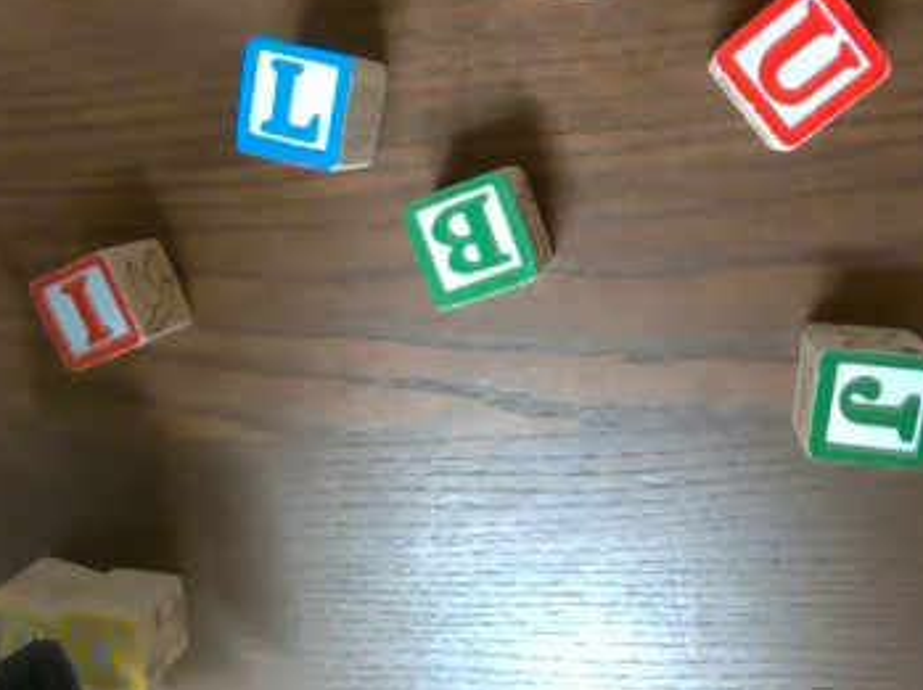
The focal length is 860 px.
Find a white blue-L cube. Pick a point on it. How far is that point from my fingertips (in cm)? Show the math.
Where the fingertips would meet: pixel (484, 689), depth ≈ 9.5 cm
White blue-L cube: pixel (310, 115), depth ≈ 22.6 cm
Ahead = object depth − fingertip depth = 22.6 − 9.5 = 13.1 cm
Right of the fingertips ≈ -4.6 cm
Down from the fingertips ≈ -10.3 cm
Distance = √(ahead² + right² + down²) = √(13.1² + (-4.6)² + (-10.3)²) = 17.3 cm
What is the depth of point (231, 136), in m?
0.264
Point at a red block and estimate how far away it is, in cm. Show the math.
Position in the image: (802, 62)
Opposite edges: (759, 13), (840, 115)
Span in pixels = √((840 − 759)² + (115 − 13)²) = 130 px
Actual span ≈ 3.0 cm
Depth = focal length × actual span / span in pixels = 860 × 3.0 / 130 = 19.8 cm
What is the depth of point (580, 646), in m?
0.287
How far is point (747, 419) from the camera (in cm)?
25.5
